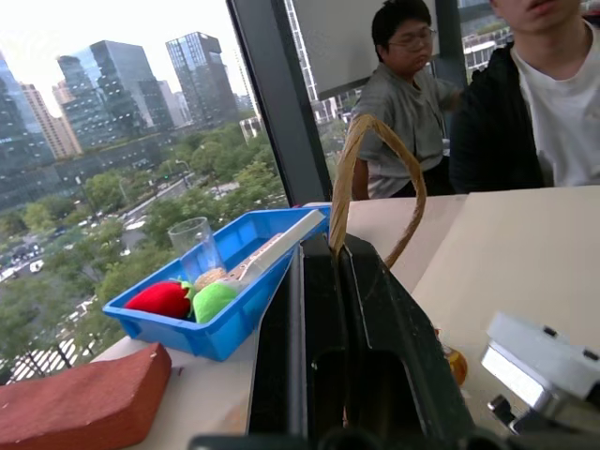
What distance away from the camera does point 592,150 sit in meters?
0.767

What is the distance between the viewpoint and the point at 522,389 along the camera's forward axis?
16.2 centimetres

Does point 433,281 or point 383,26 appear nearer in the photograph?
point 433,281

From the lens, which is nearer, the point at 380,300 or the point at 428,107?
the point at 380,300

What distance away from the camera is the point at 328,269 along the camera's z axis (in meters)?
0.074

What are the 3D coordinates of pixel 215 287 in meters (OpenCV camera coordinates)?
(-0.106, 0.075, 0.475)

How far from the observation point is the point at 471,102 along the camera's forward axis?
0.849m

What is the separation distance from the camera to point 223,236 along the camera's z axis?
686mm

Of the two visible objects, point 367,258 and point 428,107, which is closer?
point 367,258

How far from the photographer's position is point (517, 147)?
32.50 inches

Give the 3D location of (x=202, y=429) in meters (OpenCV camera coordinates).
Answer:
(-0.090, 0.191, 0.348)

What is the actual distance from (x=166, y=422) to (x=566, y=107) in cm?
92.3

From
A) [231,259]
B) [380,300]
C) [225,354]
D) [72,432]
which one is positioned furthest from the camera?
[231,259]

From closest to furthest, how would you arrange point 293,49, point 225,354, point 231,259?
point 225,354 → point 231,259 → point 293,49

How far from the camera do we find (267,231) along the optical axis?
2.359 ft

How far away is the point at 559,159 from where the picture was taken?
2.618ft

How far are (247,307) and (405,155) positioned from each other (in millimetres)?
353

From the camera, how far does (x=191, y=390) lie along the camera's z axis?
15.88 inches

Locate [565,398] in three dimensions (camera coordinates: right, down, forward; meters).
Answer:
(0.107, 0.068, 0.145)

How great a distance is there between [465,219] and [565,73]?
463 millimetres

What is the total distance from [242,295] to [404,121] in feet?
3.559

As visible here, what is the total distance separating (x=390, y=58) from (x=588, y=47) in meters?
0.646

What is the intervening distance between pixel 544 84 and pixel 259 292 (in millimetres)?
756
